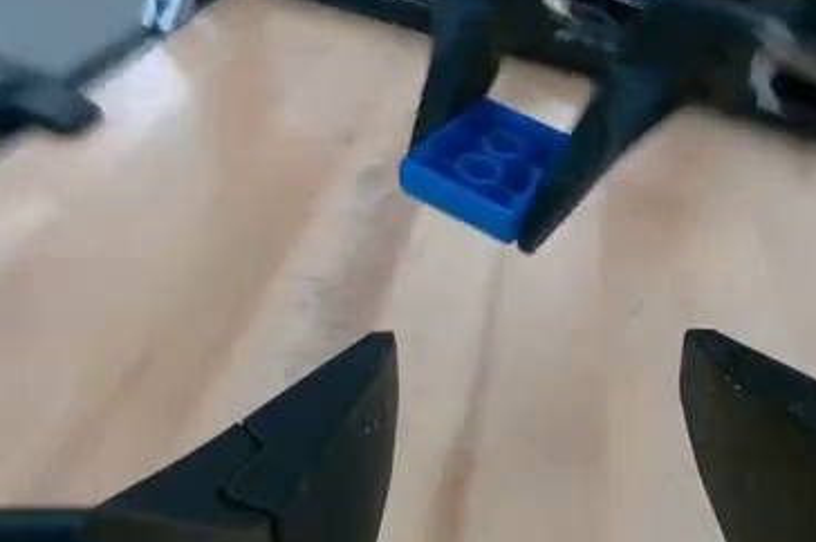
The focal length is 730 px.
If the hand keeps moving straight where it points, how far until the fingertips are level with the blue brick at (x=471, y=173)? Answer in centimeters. It's 8.9 cm.
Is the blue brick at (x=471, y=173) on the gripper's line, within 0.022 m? Yes.
